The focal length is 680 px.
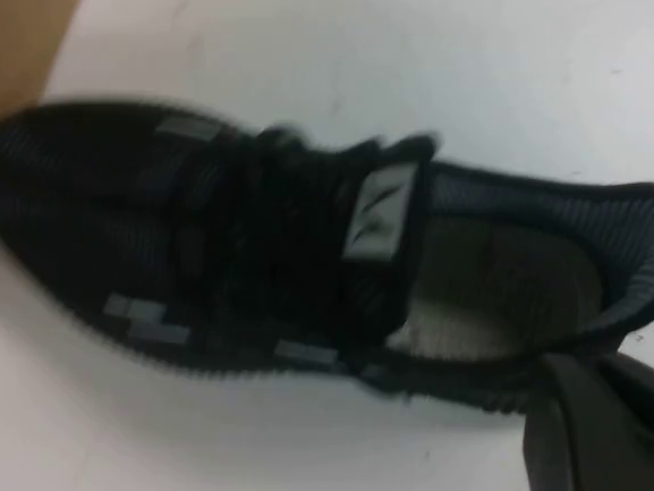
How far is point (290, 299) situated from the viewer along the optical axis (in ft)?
0.769

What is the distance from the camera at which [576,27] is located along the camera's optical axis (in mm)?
325

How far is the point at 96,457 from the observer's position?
29.7cm

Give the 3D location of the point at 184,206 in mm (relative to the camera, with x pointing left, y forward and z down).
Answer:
(51, 244, -14)

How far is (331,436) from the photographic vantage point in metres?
0.297

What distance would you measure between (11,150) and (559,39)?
0.804 feet

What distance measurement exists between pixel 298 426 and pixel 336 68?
0.542 feet

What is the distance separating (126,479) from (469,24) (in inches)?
10.18

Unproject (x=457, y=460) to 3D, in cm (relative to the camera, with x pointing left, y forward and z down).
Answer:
(-5.6, 29.4, 9.3)

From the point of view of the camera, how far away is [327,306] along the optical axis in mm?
229

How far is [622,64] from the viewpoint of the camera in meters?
0.321

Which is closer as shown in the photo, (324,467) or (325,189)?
(325,189)

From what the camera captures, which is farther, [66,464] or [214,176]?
[66,464]

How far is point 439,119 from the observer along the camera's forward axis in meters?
0.319

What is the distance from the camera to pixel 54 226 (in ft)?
0.866

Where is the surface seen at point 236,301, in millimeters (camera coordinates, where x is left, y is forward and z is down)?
(32, 240, 20)

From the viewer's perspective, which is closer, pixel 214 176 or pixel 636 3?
pixel 214 176

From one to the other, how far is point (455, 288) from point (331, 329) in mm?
60

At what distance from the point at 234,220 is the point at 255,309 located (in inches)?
1.26

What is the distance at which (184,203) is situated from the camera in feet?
0.803

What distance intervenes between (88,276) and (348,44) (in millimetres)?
160
